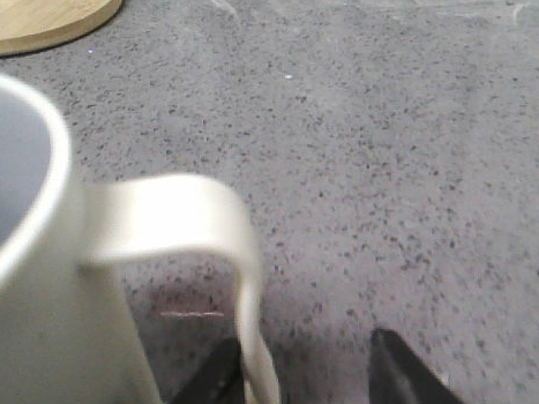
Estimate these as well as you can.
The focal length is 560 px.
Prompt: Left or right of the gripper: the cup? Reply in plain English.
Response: Left, I think.

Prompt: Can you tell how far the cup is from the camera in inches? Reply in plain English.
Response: Close to 3.3 inches.

